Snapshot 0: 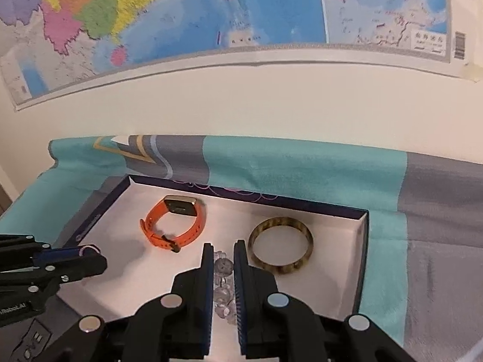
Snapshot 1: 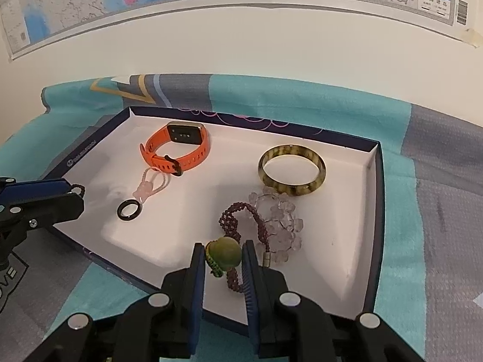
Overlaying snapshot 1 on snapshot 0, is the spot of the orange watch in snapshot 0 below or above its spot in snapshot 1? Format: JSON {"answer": "below"}
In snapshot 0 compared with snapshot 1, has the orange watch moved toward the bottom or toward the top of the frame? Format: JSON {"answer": "toward the bottom"}
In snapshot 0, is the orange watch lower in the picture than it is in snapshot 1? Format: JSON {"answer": "yes"}
